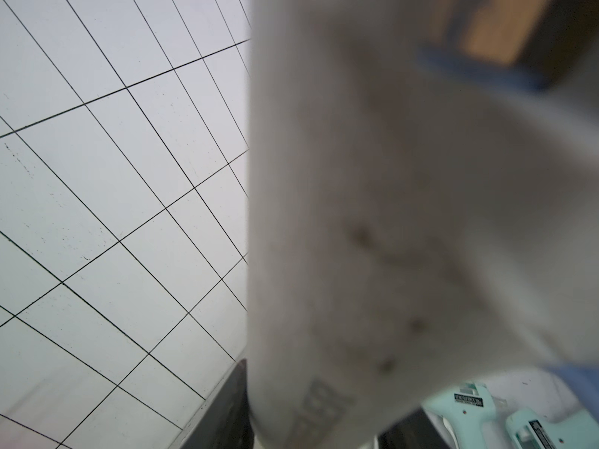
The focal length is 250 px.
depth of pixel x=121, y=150 ~35 centimeters.
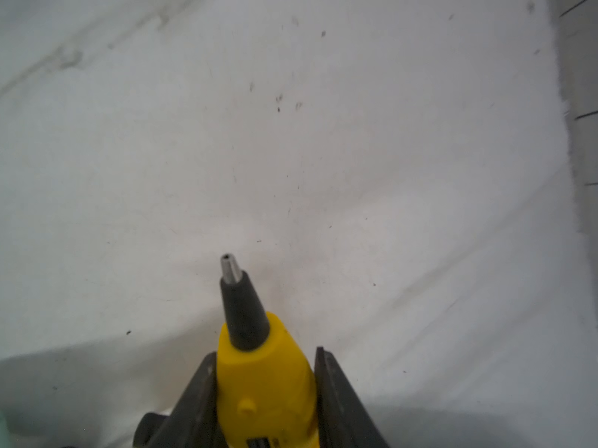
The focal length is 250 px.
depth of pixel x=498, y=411 ~19 centimeters.
